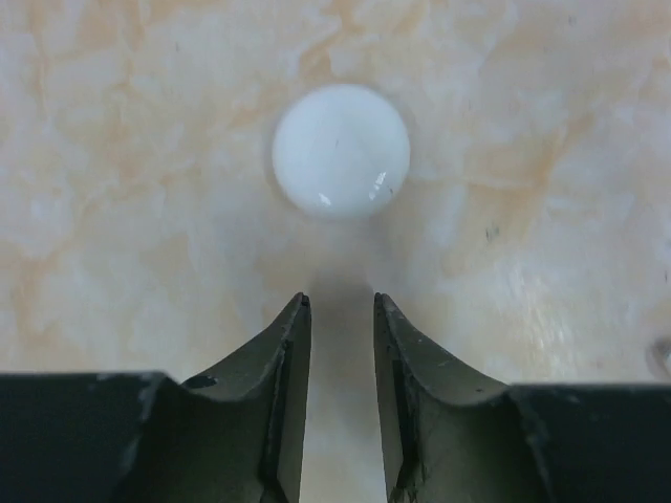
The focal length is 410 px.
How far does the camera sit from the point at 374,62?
16.2 cm

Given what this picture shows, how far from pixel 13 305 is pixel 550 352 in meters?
0.21

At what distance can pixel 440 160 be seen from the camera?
159mm

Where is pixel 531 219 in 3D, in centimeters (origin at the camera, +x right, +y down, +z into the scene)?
(7.3, -1.2, 15.6)

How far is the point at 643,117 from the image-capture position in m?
0.15

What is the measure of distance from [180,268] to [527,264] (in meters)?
0.14

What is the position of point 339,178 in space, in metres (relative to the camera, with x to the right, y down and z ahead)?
(-0.001, -0.028, 0.158)

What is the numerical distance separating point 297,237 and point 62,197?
0.10 m

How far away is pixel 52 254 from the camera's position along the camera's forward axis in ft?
0.54

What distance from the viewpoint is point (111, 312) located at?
0.535 ft

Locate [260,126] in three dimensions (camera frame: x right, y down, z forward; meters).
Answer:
(-0.032, -0.050, 0.163)

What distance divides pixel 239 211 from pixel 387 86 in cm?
7.6

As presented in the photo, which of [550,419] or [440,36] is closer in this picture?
[550,419]

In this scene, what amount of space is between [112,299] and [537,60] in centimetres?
19.3

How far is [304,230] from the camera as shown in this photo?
16.0cm

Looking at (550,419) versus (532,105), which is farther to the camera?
(532,105)

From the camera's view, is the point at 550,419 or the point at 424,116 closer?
the point at 550,419

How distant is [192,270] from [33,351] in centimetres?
7.4

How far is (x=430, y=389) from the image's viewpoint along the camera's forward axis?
0.07 metres

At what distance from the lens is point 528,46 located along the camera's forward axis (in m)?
0.16

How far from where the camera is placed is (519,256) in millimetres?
155
